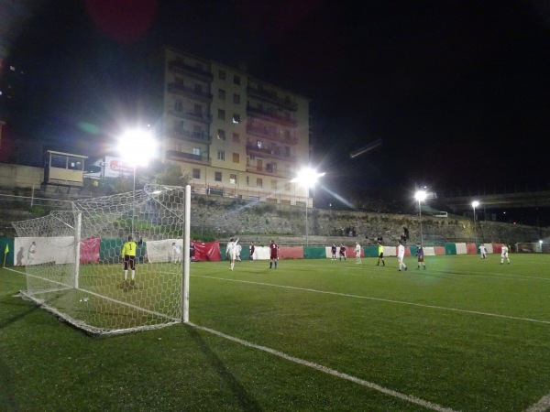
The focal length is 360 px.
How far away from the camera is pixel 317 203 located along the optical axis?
65.9 m

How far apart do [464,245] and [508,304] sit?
42433 mm

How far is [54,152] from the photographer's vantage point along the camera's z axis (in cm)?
3584

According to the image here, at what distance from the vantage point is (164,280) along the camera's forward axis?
13477mm

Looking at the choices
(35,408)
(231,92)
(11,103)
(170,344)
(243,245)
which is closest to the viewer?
(35,408)

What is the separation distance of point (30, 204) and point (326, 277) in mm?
24985

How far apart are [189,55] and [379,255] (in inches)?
1551

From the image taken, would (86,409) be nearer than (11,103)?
Yes

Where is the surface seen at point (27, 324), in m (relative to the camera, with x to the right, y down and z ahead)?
(-4.86, 2.34, 7.00)

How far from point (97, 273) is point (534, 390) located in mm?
16933

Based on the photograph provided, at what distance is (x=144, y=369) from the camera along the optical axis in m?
4.63

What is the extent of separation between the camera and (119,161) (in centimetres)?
4594

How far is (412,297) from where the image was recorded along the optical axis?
1080 cm

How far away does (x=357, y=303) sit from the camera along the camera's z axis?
31.6 feet

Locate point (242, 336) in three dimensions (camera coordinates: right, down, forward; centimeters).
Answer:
(-56, 226, 614)

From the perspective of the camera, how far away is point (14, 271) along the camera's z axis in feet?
59.5

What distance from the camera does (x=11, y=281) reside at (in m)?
14.0

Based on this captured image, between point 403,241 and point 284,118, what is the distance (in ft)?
91.1

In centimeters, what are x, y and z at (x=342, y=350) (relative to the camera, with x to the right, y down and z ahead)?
(102, 219, 539)

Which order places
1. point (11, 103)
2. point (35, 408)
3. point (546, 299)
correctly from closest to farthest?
point (35, 408), point (546, 299), point (11, 103)

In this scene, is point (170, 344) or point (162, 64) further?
point (162, 64)

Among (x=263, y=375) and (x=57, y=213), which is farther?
(x=57, y=213)

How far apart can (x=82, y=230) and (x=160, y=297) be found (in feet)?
14.9
